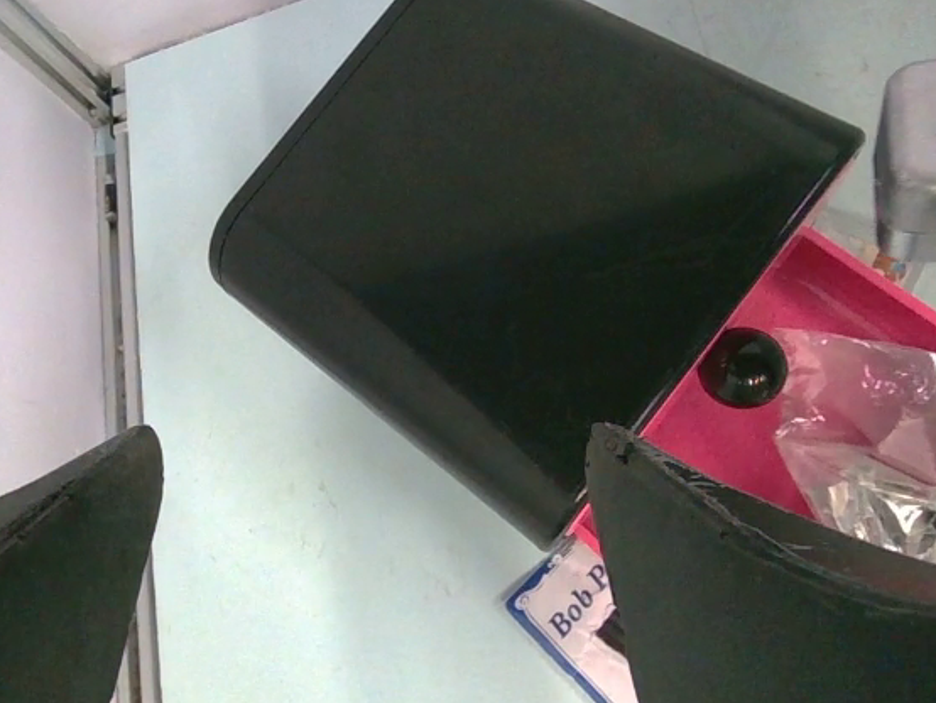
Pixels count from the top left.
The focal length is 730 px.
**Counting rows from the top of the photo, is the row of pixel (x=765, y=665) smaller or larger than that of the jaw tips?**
Larger.

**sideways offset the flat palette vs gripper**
Right by 62 mm.

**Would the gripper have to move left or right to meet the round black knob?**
Right.

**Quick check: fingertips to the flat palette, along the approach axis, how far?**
132 mm.

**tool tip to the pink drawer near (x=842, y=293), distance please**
280 mm.

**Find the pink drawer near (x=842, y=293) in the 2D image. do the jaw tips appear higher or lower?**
Lower.

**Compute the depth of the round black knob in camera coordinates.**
263 mm.

